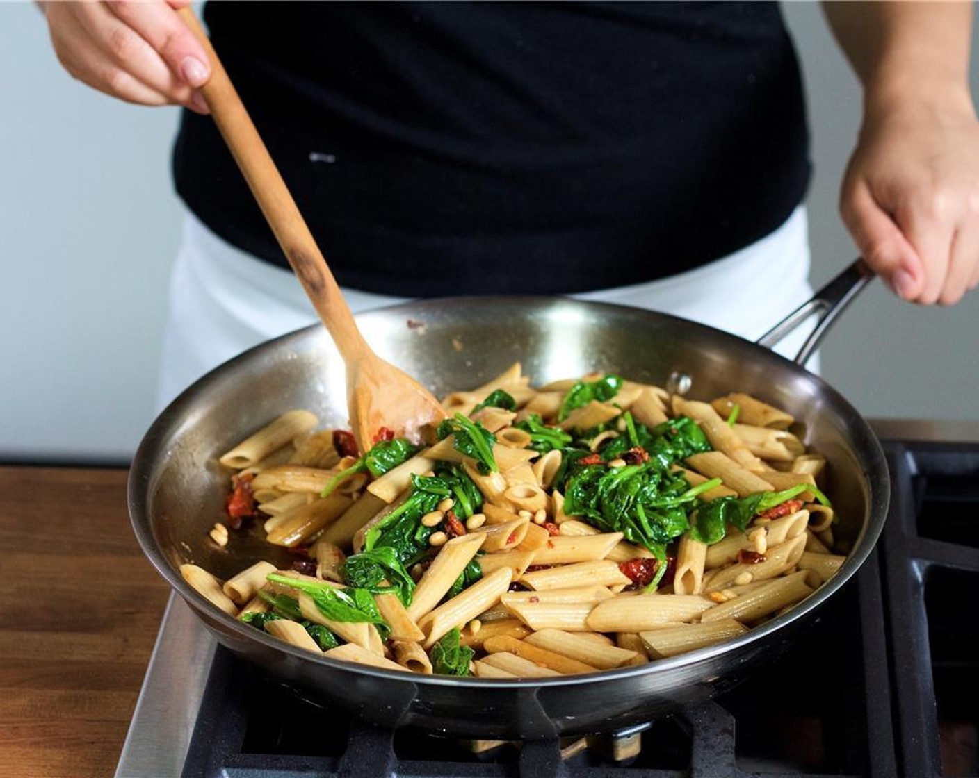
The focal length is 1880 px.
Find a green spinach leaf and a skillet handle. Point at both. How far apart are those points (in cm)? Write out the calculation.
Green spinach leaf: at (588, 394), depth ≈ 81.6 cm
Skillet handle: at (822, 308), depth ≈ 82.0 cm
Offset in the image plane ≈ 10.8 cm
Depth offset = 82.0 - 81.6 = 0.4 cm
Straight-line distance = √(offset in the image plane² + depth offset²) = √(10.8² + 0.4²) = 10.8 cm
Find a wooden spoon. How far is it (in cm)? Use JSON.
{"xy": [311, 269], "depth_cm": 76.7}
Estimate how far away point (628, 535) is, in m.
0.74
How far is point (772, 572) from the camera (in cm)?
72.3
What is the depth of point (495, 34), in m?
0.88
